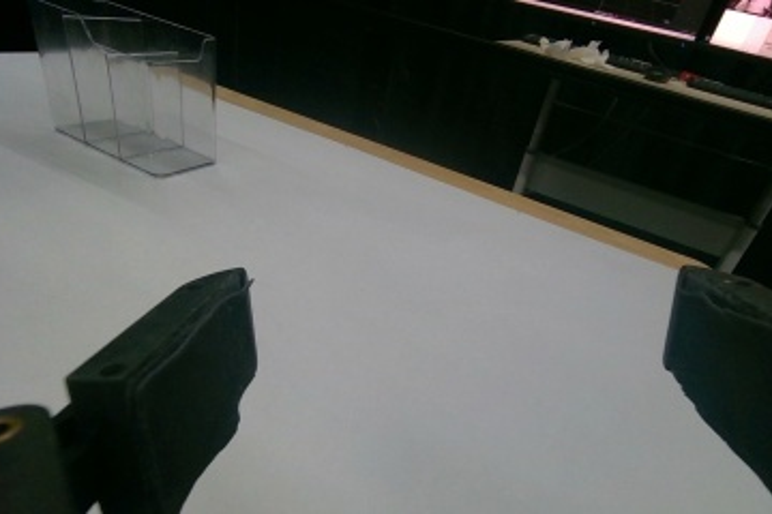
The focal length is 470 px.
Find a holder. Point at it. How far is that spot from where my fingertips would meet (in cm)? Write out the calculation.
Where the fingertips would meet: at (456, 284), depth: about 11.2 cm
Holder: at (127, 97), depth: about 32.9 cm
Ahead = object depth - fingertip depth = 32.9 - 11.2 = 21.7 cm
Right of the fingertips: about -21.6 cm
Down from the fingertips: about -12.0 cm
Distance = sqrt(ahead^2 + right^2 + down^2) = sqrt(21.7^2 + (-21.6)^2 + (-12.0)^2) = 32.9 cm
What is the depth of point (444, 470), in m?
0.192
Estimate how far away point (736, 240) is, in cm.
155.1
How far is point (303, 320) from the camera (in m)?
0.253
